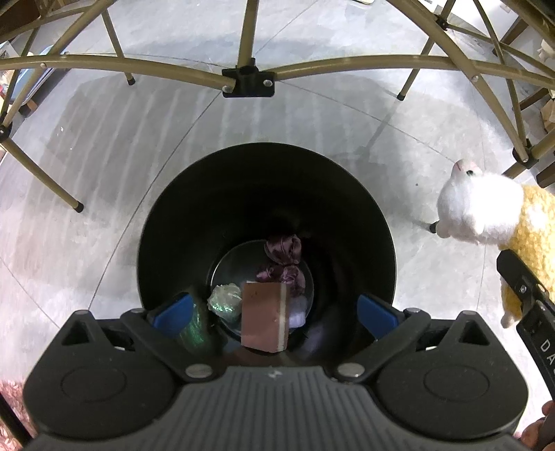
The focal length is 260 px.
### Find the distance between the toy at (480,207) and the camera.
13.3 centimetres or so.

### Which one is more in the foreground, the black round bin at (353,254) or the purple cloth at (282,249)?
Should be the black round bin.

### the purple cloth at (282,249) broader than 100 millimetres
no

